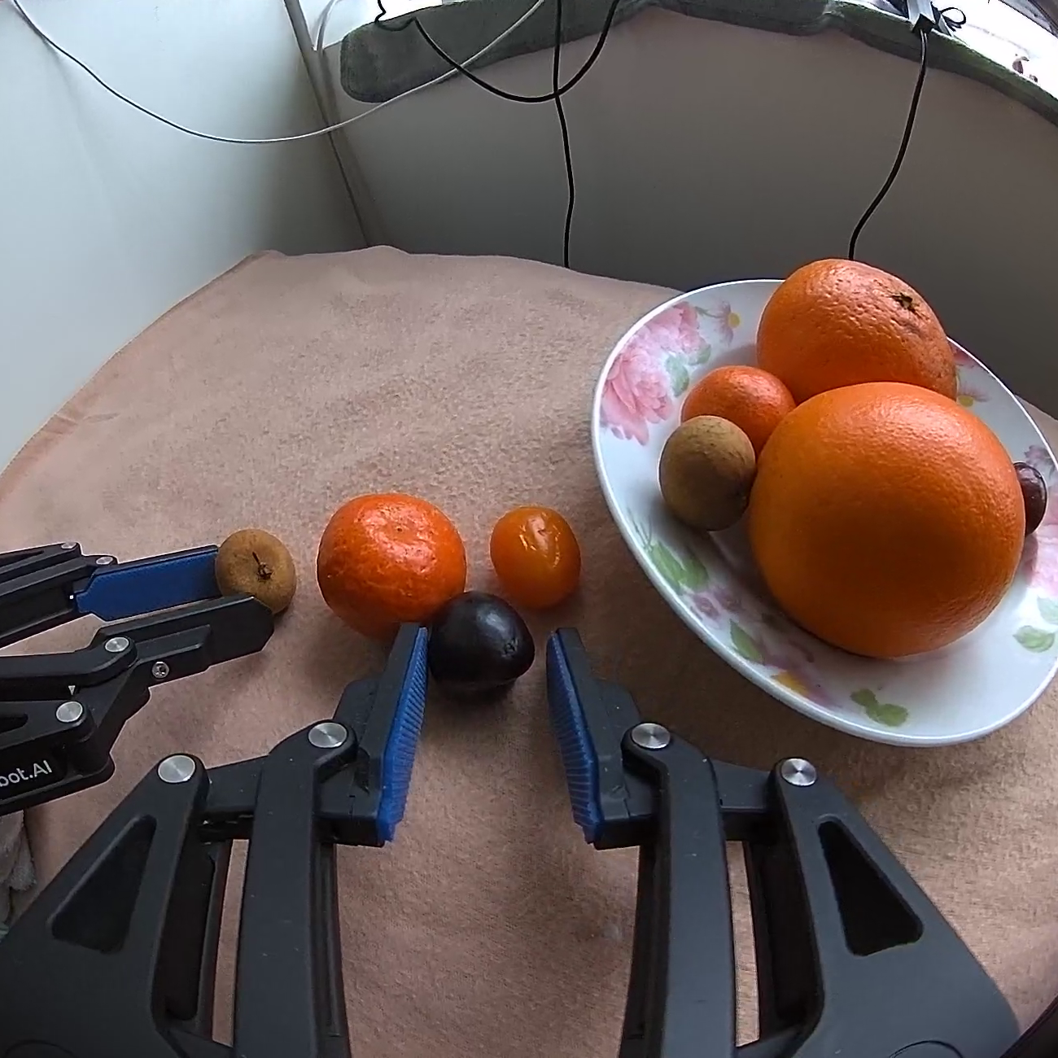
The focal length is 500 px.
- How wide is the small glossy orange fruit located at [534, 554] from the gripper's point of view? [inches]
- About 0.9 inches
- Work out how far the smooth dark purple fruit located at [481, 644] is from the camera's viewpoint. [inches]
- About 4.3 inches
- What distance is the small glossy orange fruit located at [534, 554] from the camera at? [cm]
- About 12.6 centimeters
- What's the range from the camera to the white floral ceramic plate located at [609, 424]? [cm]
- About 13.3 centimeters
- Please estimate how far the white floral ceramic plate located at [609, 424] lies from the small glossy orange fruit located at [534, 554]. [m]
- About 0.042 meters
